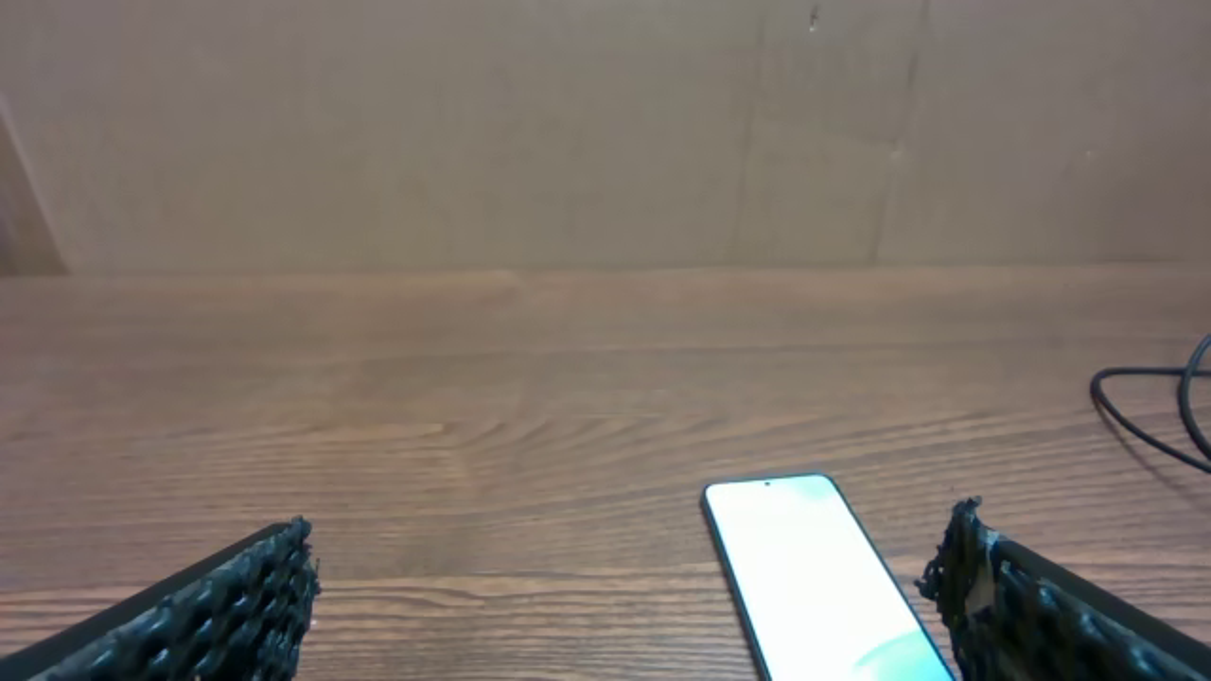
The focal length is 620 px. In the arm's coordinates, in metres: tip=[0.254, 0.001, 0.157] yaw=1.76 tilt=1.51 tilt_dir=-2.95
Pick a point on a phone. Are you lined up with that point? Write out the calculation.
Phone: at (829, 621)
Where the gripper would land if lowered vertically: below the image
Offset right in the image ~ 0.101 m
Offset up in the image ~ 0.106 m
Image right, in the arm's axes = (cos(yaw), sin(yaw)) = (cos(1.76), sin(1.76)) = (-0.188, 0.982)
Image up, in the arm's axes = (-sin(yaw), cos(yaw)) = (-0.982, -0.188)
Move = offset right * image right + offset up * image up = 0.101 * (-0.188, 0.982) + 0.106 * (-0.982, -0.188) = (-0.123, 0.079) m
Goal = tip + move = (0.254, 0.001) + (-0.123, 0.079) = (0.131, 0.080) m
Distance to move = sqrt((-0.123)**2 + 0.079**2) = 0.146 m
Lined up (within 0.02 m)? 0.146 >= 0.02, so no
